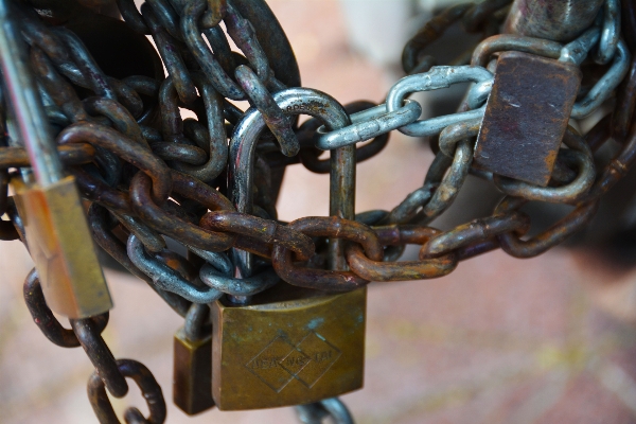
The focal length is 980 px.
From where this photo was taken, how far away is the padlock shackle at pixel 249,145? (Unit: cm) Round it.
32cm
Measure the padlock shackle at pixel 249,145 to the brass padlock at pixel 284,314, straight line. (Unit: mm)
69mm
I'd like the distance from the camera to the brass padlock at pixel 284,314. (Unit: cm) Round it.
35cm
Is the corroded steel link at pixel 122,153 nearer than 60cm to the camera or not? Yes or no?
yes
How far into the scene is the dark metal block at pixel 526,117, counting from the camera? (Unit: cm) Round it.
32cm
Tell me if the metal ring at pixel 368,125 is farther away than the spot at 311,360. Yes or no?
no
